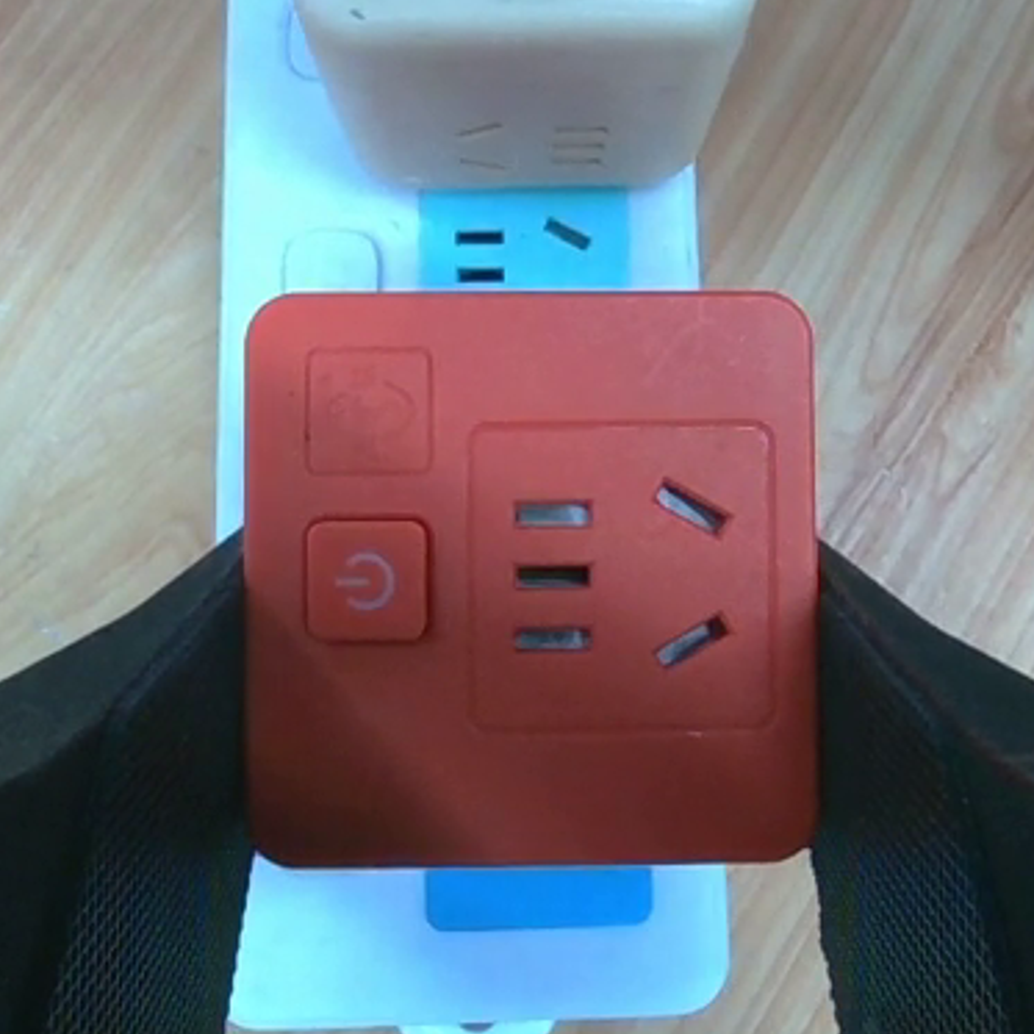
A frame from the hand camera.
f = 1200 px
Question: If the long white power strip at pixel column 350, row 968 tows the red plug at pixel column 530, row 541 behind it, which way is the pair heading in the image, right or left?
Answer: left

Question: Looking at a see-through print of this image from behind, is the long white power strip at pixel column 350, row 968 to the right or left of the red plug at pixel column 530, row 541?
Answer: right

